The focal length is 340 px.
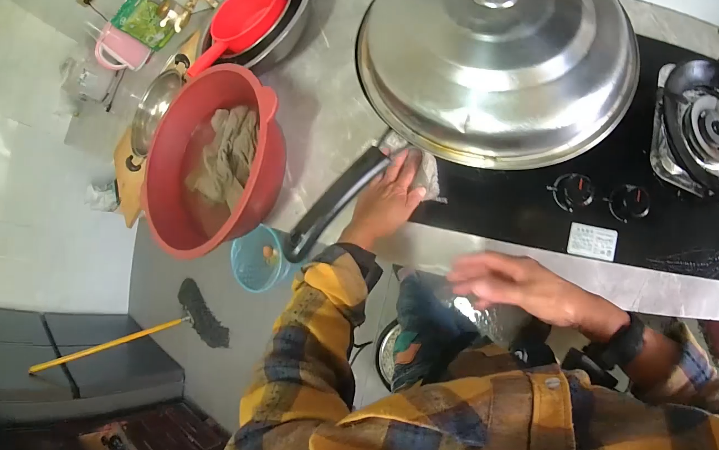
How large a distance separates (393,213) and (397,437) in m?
0.332

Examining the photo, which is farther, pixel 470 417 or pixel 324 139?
pixel 324 139

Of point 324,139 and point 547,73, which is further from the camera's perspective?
point 324,139

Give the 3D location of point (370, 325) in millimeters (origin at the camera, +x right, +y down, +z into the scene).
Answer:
(39, 443, 1449)

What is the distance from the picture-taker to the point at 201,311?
6.245 ft

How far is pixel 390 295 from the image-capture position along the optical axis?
1.439 metres

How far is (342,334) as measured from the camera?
1.204ft

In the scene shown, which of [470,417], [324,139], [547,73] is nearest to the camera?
[470,417]

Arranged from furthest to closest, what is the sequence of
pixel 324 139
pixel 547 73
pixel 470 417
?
pixel 324 139, pixel 547 73, pixel 470 417

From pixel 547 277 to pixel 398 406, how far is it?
0.194 meters

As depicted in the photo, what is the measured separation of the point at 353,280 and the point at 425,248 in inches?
6.98

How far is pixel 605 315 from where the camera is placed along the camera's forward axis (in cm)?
25.5

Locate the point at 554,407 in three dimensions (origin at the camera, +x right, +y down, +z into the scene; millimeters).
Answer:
(132, 138, 188)

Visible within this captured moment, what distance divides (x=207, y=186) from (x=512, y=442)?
0.718 meters

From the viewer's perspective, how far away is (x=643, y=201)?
371 mm

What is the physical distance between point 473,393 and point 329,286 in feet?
0.694

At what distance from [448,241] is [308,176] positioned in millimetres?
289

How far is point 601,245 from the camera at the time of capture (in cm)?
40.3

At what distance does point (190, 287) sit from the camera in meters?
1.942

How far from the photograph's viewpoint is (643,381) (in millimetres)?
229

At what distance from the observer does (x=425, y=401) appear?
199 mm

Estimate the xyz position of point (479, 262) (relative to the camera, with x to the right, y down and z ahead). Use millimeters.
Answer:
(130, 43, 355)
